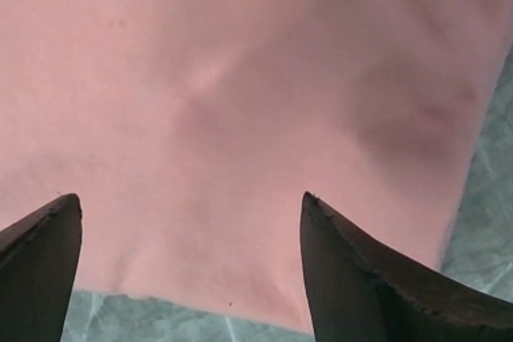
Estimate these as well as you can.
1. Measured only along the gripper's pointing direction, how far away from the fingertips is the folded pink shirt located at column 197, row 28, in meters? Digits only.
0.060
